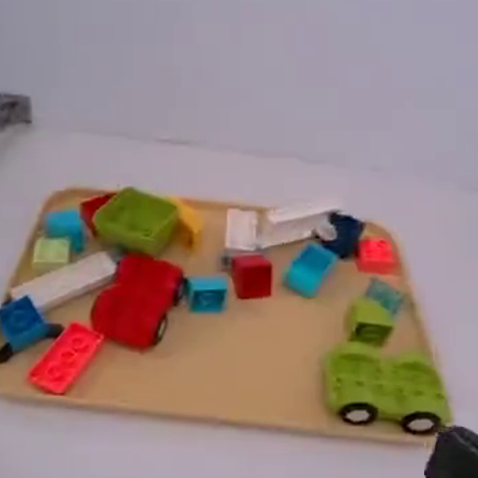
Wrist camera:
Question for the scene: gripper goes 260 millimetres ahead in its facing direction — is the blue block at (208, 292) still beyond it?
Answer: Yes
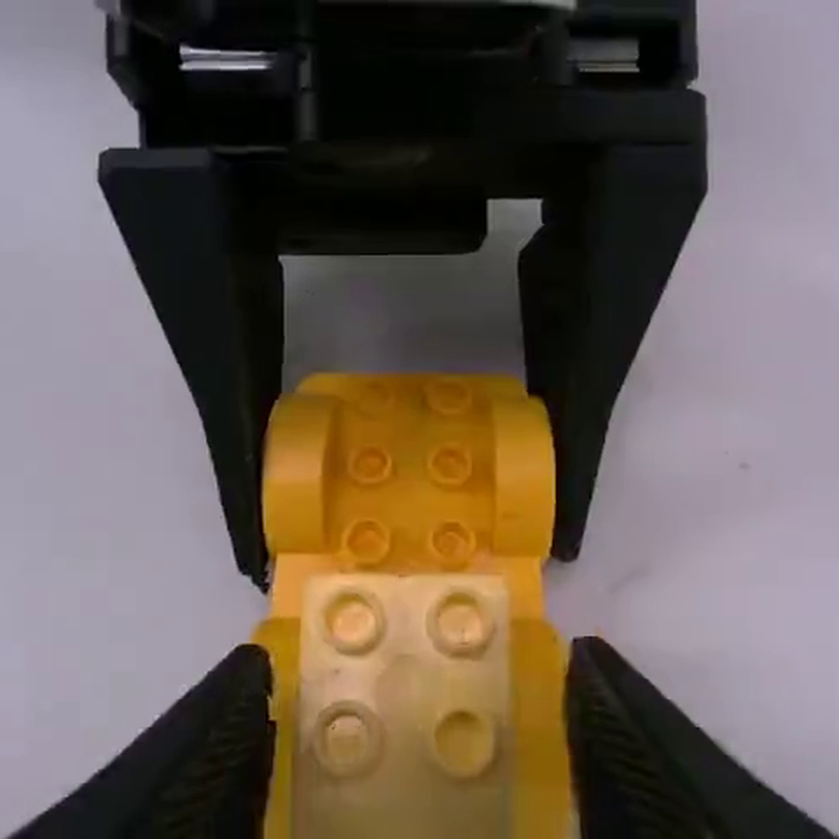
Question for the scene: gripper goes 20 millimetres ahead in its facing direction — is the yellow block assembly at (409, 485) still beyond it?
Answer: Yes
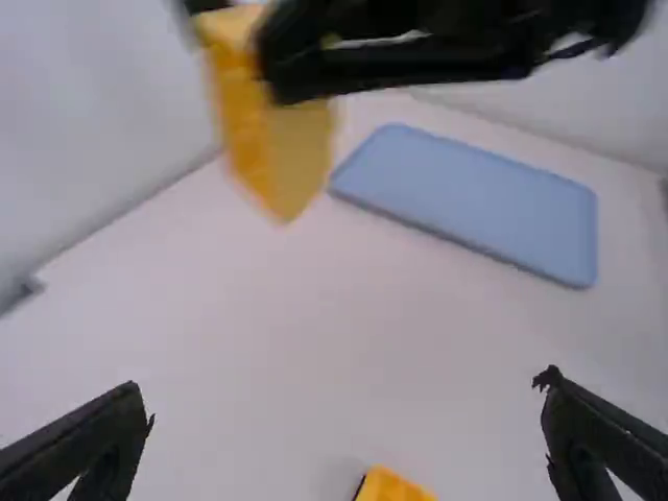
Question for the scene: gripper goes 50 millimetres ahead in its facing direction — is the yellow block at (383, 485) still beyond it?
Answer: Yes
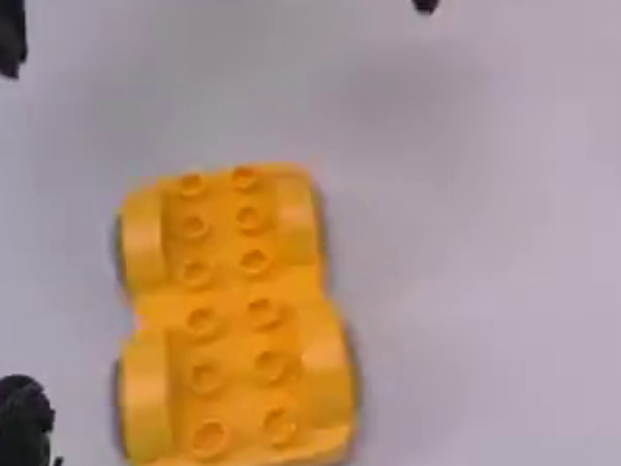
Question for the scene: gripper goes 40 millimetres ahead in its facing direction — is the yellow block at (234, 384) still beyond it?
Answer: Yes
